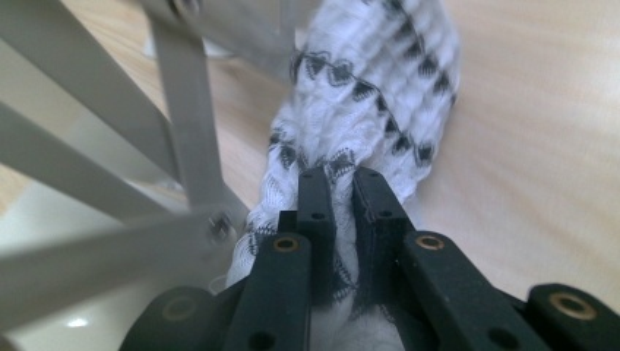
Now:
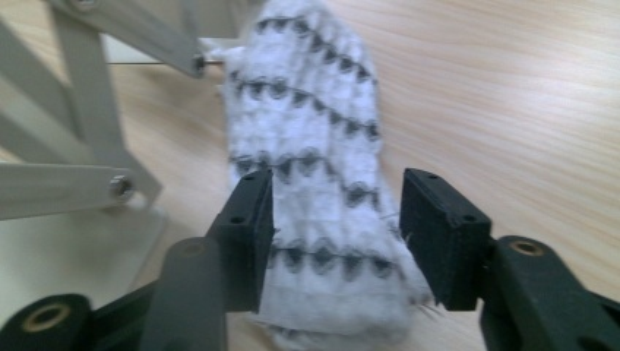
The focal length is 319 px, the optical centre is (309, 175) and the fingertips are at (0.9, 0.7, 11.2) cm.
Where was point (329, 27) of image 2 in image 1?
[428, 13]
